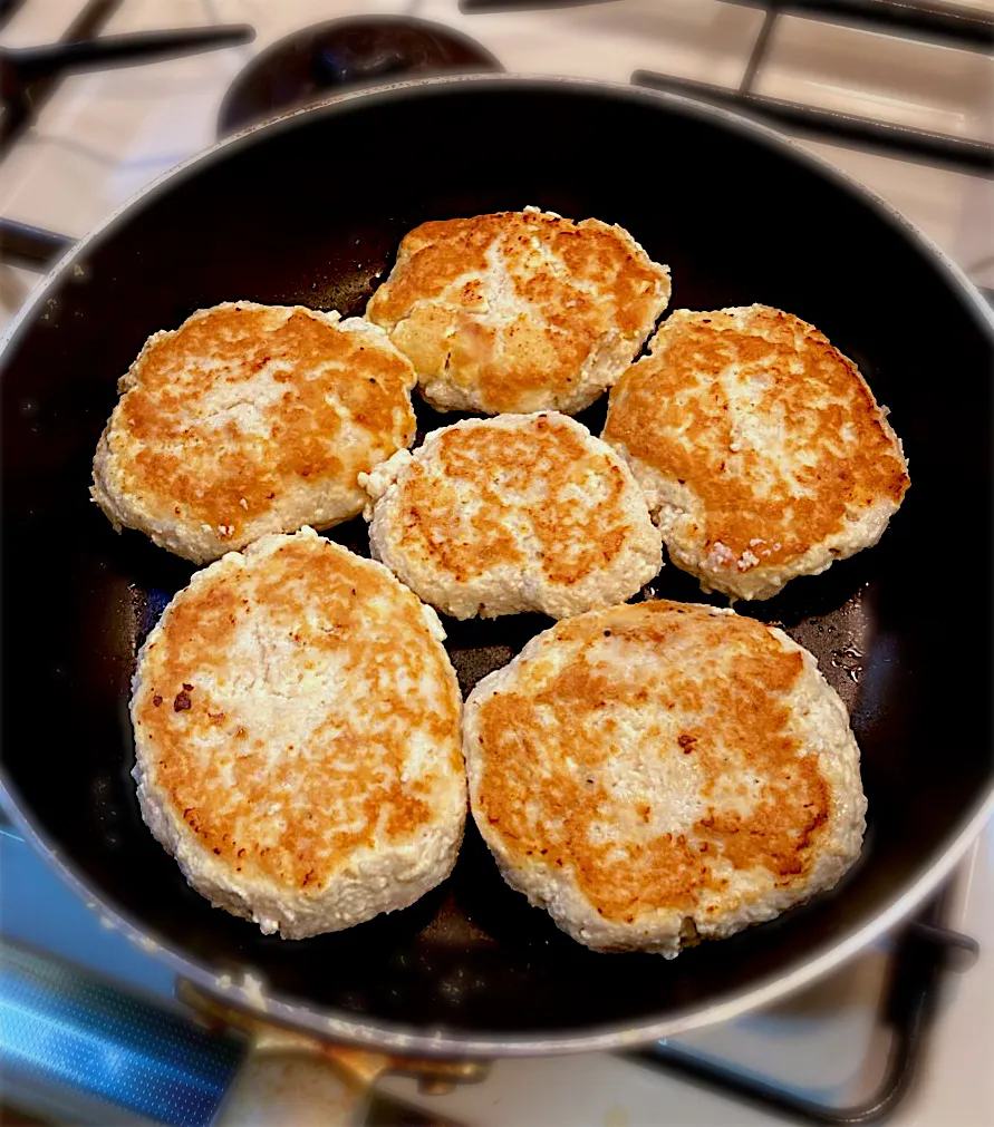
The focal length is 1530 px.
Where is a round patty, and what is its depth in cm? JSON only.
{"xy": [300, 738], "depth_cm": 37.3}
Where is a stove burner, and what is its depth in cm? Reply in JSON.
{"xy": [344, 64], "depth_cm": 47.5}
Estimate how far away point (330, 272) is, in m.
0.466
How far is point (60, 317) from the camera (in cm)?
41.7
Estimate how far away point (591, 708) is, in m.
0.375
